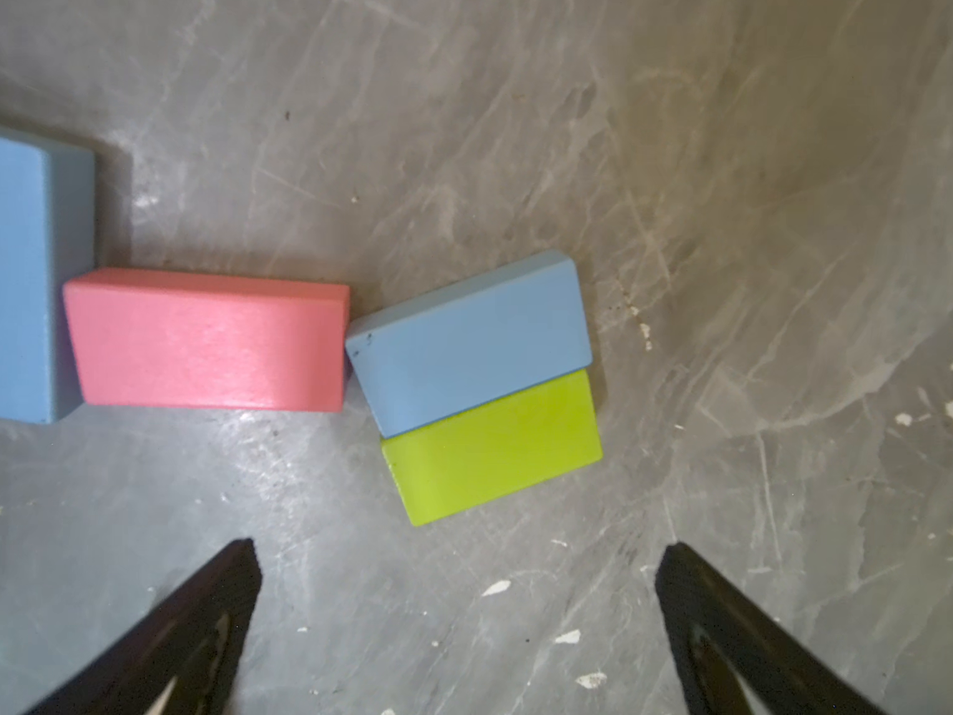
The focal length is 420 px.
In which direction, right or left, would the loose pink block seen at x=205, y=342 travel across the frame if it were taken away from the middle?
A: right
B: left
Answer:
B
A curtain drawn sideways across the camera's view hides the loose pink block seen at x=205, y=342 sooner than the light blue block seen at x=471, y=342. Was it drawn from the left or right?
A: left
B: right
Answer:
A
